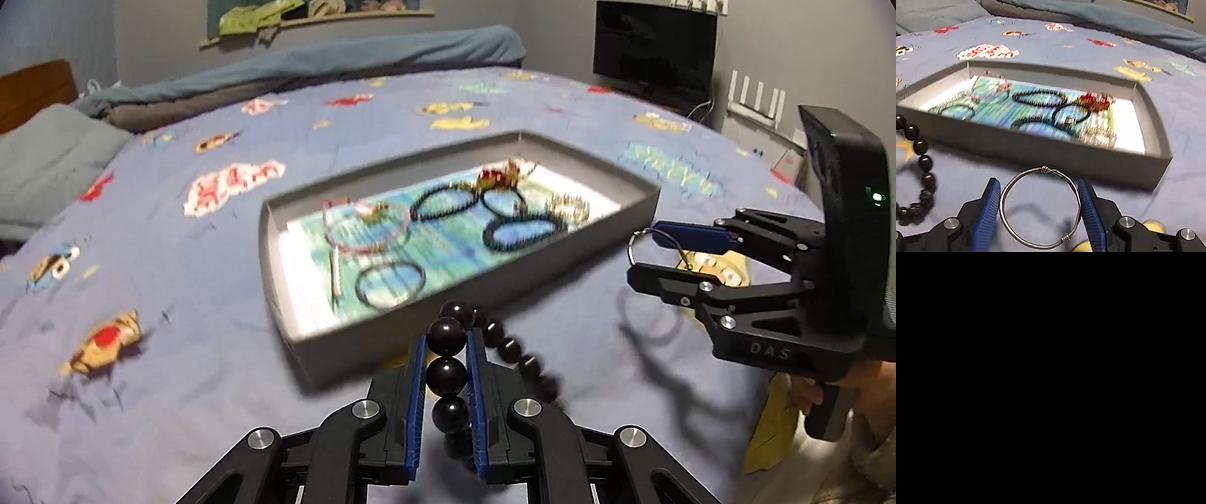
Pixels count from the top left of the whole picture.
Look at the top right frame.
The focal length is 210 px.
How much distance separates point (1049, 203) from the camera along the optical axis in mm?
145

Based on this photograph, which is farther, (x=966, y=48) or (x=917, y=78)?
(x=966, y=48)

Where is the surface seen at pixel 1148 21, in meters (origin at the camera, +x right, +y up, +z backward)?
(0.589, 0.618, -1.039)

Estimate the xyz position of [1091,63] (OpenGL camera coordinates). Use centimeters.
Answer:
(9.8, 14.7, -47.9)

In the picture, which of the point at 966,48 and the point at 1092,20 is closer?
the point at 966,48

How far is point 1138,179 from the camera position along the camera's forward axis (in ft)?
0.49

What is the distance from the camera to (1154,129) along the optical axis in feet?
0.63

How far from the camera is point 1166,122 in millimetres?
266

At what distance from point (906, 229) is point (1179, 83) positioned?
595mm

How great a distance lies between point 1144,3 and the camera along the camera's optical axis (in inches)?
72.75

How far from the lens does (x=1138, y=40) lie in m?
1.06

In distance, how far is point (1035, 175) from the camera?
16.3 cm

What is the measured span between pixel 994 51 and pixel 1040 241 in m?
0.49

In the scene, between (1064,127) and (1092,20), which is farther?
(1092,20)

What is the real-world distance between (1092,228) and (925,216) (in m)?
0.13

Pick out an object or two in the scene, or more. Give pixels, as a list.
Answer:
- silver wire bangle [1043,170]

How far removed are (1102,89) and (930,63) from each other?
0.38m

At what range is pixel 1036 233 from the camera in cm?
12.8
